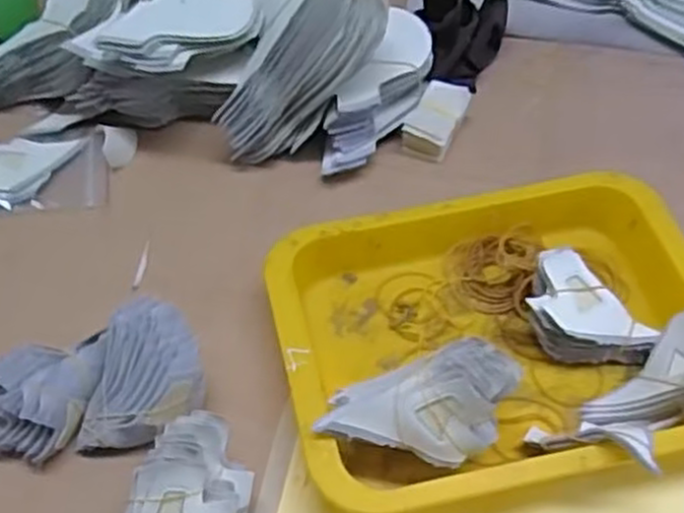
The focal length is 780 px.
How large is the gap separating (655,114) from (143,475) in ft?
1.497

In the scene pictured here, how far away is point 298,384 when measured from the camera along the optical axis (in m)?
0.427

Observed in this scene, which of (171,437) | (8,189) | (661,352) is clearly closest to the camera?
(171,437)

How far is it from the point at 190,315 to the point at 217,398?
6.5 cm

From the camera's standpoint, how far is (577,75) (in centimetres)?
63.4

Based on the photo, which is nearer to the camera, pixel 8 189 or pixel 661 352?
pixel 661 352

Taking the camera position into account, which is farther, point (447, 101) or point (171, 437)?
point (447, 101)

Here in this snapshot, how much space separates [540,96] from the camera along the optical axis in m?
0.623

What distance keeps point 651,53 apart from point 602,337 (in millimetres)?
305

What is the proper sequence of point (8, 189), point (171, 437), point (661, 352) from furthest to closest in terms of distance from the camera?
point (8, 189) > point (661, 352) > point (171, 437)

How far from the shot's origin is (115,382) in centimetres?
43.3

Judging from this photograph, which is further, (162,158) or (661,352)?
(162,158)

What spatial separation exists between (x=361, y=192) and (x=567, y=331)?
7.54 inches

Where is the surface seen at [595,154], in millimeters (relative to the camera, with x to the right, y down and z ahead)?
(179, -70, 572)

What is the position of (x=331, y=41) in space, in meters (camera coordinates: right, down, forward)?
(-0.008, -0.142, 0.545)

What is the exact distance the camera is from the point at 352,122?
56.3 centimetres

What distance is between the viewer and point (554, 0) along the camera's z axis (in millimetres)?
703

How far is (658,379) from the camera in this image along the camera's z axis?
0.432m

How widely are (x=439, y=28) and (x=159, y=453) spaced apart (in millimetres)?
406

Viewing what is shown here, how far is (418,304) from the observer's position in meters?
0.498

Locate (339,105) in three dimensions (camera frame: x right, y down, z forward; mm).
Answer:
(-3, -102, 559)

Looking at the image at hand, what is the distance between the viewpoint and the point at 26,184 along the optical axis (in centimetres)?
56.0

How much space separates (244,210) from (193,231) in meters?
0.041
